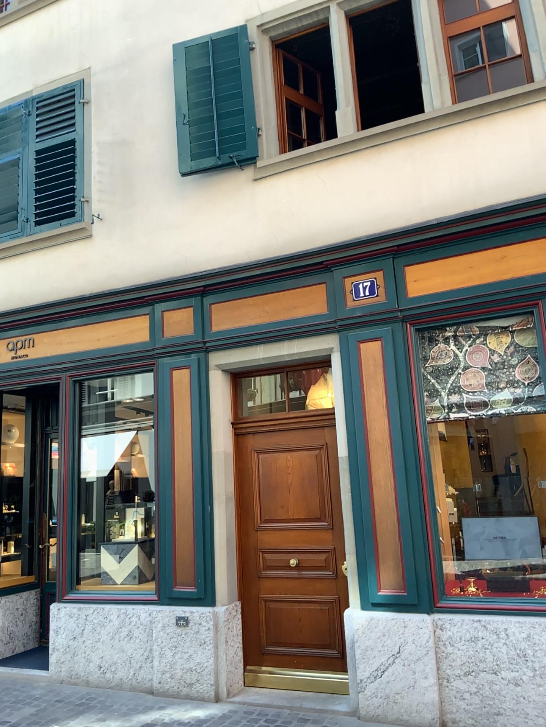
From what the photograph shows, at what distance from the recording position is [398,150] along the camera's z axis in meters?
4.86

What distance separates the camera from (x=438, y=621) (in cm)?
417

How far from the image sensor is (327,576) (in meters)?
4.89

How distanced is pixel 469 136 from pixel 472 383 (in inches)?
74.3

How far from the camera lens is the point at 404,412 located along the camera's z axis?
4.54m

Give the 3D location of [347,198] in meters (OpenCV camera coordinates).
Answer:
(0.60, -1.33, 4.98)

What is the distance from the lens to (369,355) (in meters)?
4.69

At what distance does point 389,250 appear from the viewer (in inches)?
186

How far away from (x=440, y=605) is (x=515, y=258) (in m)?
2.49

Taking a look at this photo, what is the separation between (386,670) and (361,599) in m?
0.49

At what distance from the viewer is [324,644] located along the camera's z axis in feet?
15.8

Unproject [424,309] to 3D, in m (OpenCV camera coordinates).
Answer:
(1.13, -0.39, 4.60)

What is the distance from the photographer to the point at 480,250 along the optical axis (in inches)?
175

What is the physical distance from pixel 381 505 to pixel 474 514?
2.50ft

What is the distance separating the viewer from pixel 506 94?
14.9 feet

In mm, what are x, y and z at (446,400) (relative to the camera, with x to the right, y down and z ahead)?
(1296, 293, 4570)
